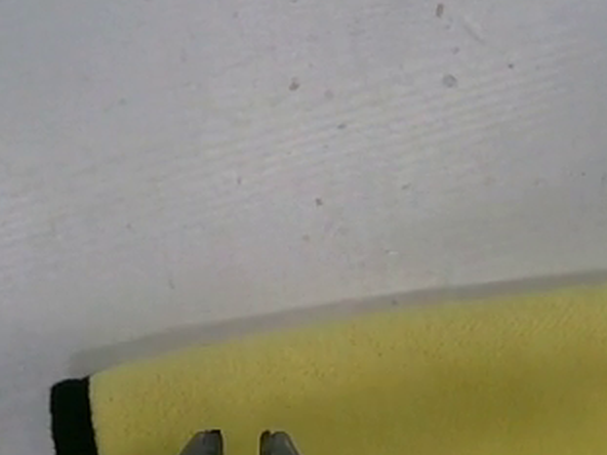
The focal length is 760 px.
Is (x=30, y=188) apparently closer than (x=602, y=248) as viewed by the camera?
Yes

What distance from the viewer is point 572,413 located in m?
0.201

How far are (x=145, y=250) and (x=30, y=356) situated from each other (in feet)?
0.132

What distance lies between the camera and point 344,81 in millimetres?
206

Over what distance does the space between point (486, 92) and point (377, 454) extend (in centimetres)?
10.1

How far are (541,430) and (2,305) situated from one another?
14.5cm

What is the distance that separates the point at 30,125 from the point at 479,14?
0.398 ft

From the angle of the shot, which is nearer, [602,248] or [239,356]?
[239,356]

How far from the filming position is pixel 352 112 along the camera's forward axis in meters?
0.206

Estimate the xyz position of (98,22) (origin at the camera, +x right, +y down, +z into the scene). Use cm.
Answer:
(-5.2, -5.1, 19.8)

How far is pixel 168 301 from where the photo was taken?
0.646 ft

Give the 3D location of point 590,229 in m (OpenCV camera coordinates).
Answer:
(0.079, 0.001, 0.214)

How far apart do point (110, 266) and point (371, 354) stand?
71mm

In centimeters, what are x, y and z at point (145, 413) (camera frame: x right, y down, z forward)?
(-4.0, 4.7, 18.9)

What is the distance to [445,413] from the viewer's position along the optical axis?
196 mm

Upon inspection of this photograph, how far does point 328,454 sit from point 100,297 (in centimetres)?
7.2

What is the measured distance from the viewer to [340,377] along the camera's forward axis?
0.193 metres

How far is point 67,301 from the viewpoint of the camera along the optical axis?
0.193 m

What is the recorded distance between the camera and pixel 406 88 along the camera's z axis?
208 millimetres

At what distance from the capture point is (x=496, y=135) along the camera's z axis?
0.211 m
